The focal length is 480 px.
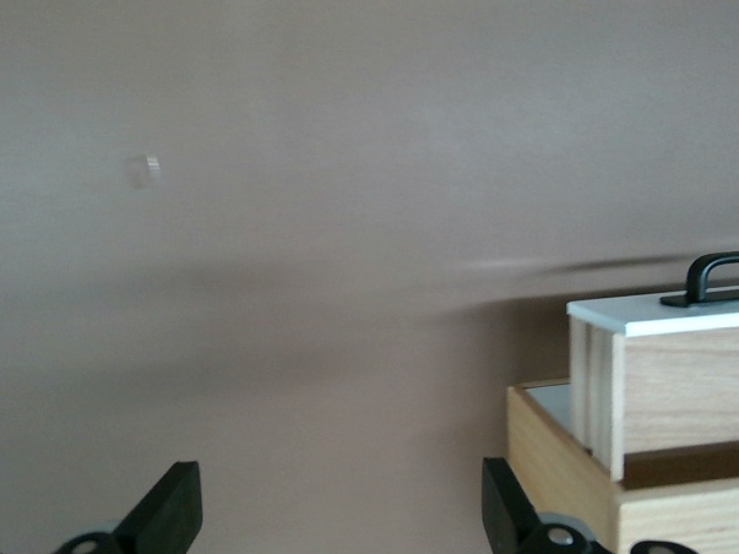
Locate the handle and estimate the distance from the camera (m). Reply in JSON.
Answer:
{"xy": [699, 278], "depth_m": 0.342}

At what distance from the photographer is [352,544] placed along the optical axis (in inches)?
20.67

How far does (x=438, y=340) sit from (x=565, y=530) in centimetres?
38.7

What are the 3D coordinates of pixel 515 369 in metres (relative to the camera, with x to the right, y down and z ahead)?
(0.156, 0.099, 0.502)

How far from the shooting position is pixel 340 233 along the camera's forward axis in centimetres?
46.1

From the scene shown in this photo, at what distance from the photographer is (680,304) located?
346 mm

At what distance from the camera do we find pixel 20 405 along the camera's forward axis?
1.529ft

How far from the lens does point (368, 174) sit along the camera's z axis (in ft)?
1.486

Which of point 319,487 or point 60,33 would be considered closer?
point 60,33

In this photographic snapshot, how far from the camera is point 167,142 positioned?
1.421ft

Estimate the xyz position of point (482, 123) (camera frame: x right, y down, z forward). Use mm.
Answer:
(107, -146, 452)

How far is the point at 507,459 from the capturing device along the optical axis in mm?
520

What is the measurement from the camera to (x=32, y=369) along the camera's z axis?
46.1cm

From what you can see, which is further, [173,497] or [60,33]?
[60,33]

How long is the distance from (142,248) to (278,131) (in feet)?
0.552

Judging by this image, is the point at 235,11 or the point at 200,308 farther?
the point at 200,308

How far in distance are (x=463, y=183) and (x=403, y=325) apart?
152mm

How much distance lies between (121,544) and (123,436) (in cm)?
42.9
